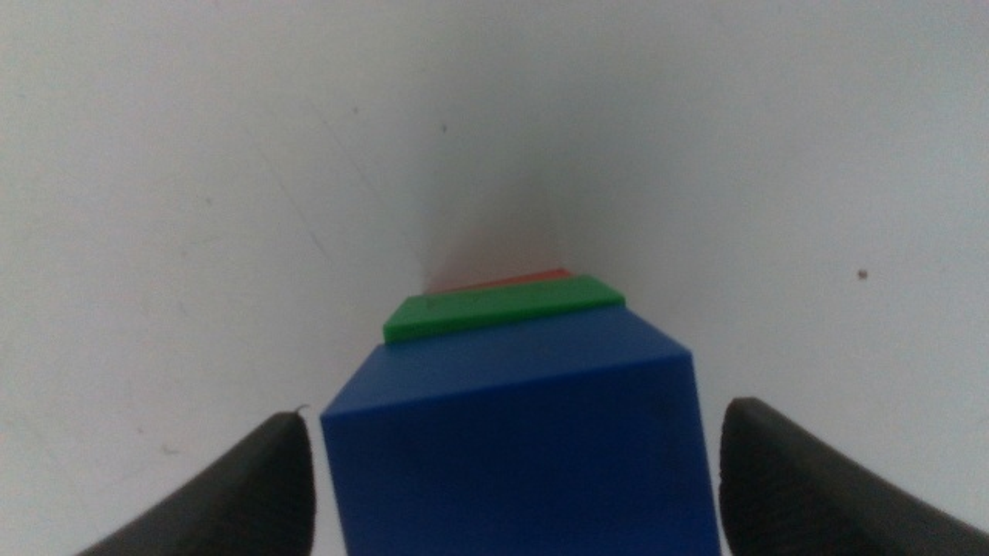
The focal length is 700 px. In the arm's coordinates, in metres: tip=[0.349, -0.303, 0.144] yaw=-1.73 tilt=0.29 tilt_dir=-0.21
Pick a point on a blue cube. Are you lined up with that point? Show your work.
Blue cube: at (518, 448)
Spot straight below the gripper: (524, 449)
Gap right in the picture ≈ -0.001 m
Gap up in the picture ≈ 0.001 m
Picture right, in the arm's axes = (cos(yaw), sin(yaw)) = (cos(-1.73), sin(-1.73)) = (-0.159, -0.987)
Picture up, in the arm's axes = (-sin(yaw), cos(yaw)) = (0.987, -0.159)
Move = gap right · picture right + gap up · picture up = -0.001 · (-0.159, -0.987) + 0.001 · (0.987, -0.159) = (0.001, 0.001) m
New position = tip + move = (0.349, -0.303) + (0.001, 0.001) = (0.350, -0.302) m
Length of the move = √(0.001² + 0.001²) = 0.001 m
Lined up (within 0.02 m)? 0.001 < 0.02, so yes
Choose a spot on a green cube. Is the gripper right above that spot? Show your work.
Green cube: at (502, 309)
Spot straight below the gripper: (524, 449)
Gap right in the picture ≈ -0.001 m
Gap up in the picture ≈ 0.015 m
Picture right, in the arm's axes = (cos(yaw), sin(yaw)) = (cos(-1.73), sin(-1.73)) = (-0.159, -0.987)
Picture up, in the arm's axes = (-sin(yaw), cos(yaw)) = (0.987, -0.159)
Move = gap right · picture right + gap up · picture up = -0.001 · (-0.159, -0.987) + 0.015 · (0.987, -0.159) = (0.015, -0.001) m
New position = tip + move = (0.349, -0.303) + (0.015, -0.001) = (0.364, -0.304) m
Length of the move = √(0.015² + (-0.001)²) = 0.015 m
Lined up (within 0.02 m)? 0.015 < 0.02, so yes
